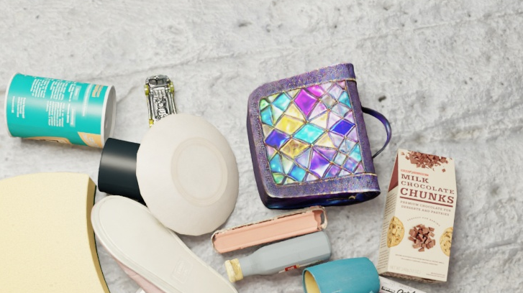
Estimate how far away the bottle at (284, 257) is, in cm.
102.9
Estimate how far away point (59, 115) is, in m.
0.963
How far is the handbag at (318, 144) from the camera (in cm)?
103.5
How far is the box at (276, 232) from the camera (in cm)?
102.9
